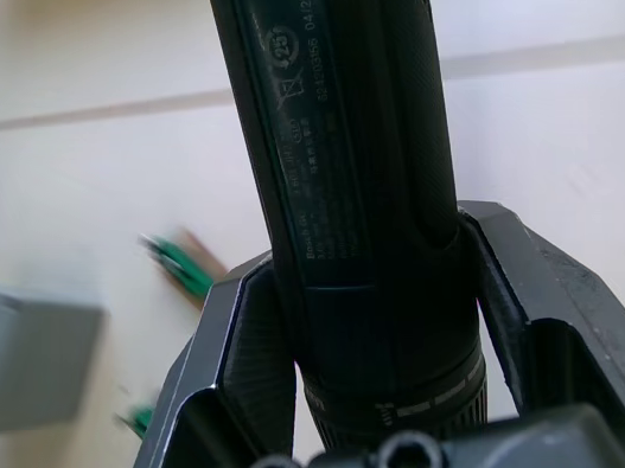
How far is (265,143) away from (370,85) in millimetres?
17

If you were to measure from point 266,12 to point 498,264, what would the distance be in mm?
47

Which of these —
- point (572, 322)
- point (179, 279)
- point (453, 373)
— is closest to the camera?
point (572, 322)

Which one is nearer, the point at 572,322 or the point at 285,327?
the point at 572,322

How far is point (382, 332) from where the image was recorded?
0.072 metres

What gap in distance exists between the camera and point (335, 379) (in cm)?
7.8

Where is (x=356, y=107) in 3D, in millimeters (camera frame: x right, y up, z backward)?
(6, 17, -62)

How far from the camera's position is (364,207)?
66 mm

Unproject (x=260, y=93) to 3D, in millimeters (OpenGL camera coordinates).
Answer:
(-7, 20, -65)

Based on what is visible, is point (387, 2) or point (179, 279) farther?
point (179, 279)

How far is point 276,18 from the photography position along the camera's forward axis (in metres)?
0.060

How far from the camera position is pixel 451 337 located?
7.4cm

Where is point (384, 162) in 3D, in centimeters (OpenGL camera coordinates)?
(1.0, 1.0, -6.4)

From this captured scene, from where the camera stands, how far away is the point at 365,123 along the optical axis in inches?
2.46

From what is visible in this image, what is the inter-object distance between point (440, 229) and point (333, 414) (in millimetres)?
37

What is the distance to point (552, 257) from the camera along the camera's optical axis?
64mm

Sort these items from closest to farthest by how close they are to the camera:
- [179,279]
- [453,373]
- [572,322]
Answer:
1. [572,322]
2. [453,373]
3. [179,279]

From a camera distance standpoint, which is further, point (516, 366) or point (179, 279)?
point (179, 279)

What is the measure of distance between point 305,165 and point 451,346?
0.038 metres

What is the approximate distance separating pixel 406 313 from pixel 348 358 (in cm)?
1.2

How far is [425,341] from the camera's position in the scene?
73 mm

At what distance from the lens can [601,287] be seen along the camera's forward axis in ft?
0.198
